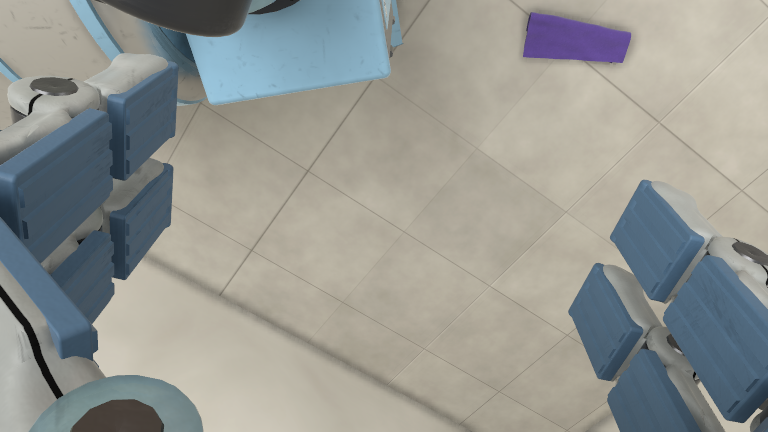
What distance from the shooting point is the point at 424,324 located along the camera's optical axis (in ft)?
5.27

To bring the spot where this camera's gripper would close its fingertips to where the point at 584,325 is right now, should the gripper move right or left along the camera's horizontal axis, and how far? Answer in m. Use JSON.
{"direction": "right", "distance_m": 0.053}

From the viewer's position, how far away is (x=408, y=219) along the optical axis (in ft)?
4.68

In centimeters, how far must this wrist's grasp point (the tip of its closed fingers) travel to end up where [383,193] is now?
124.4

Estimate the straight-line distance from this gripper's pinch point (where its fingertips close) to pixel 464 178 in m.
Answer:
1.23

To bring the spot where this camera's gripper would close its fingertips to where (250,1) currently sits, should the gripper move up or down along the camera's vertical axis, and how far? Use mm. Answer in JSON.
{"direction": "up", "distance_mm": 152}

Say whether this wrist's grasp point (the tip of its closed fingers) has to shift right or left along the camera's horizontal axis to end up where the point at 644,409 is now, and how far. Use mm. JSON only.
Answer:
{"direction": "right", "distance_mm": 55}

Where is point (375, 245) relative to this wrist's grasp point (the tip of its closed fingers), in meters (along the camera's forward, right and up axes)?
(1.324, -0.027, -0.084)

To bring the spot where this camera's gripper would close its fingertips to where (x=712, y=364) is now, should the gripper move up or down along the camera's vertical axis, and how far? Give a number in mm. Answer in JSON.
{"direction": "down", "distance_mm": 33}

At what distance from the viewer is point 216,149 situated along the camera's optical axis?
1350 millimetres

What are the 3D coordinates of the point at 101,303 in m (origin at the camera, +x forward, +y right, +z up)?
(0.118, -0.062, -0.019)

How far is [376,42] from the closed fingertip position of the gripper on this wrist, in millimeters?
501

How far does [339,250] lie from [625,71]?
2.722 ft

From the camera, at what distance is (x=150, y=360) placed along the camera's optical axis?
129.7 centimetres

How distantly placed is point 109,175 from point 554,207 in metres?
1.37

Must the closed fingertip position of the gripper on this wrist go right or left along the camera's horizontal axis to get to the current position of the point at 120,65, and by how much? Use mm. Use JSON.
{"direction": "left", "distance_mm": 62}

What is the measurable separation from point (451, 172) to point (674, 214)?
4.054ft

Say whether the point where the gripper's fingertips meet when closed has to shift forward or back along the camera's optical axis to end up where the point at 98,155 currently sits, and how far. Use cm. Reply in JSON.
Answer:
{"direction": "back", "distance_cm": 4.7}

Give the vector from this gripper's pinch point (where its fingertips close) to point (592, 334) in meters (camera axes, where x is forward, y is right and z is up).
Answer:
(0.001, 0.054, -0.037)

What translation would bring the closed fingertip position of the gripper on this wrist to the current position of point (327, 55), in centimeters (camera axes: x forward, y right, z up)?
(47.2, -6.8, 18.0)
